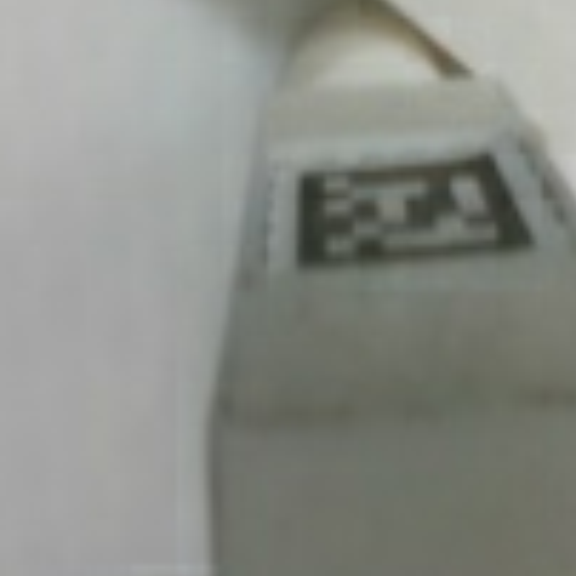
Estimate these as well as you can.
What distance is the point at [413, 538] from the camera at?
6.2 cm
What's the depth of the point at [350, 76] in this frame?
12.8 cm
As seen in the photo, which lies farther from the camera: the point at [202, 151] or the point at [556, 65]?
the point at [202, 151]
How far are the point at [48, 59] and the point at [202, 151] from each other?
2.6 cm
Kindly provide the distance between the point at [556, 65] and the point at [413, 538].
7.3 cm
Less than 32 cm from the camera: is that where the point at [48, 59] is? Return a boolean.
true
Between the point at [54, 37] and the point at [173, 122], what's the distance?
2.0 cm
